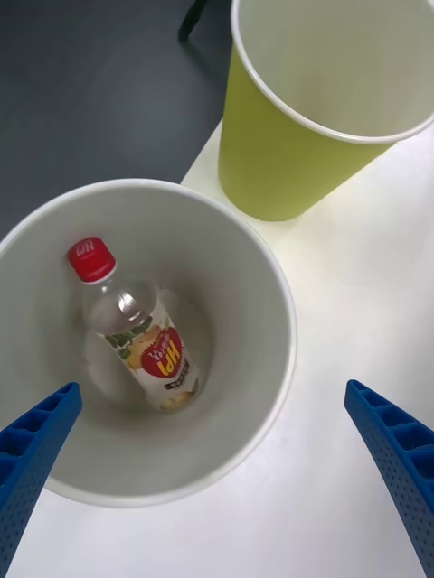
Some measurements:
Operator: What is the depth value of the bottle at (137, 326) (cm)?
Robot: Approx. 29 cm
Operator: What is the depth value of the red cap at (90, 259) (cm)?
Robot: Approx. 28 cm
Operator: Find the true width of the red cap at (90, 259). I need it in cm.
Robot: Approx. 3 cm
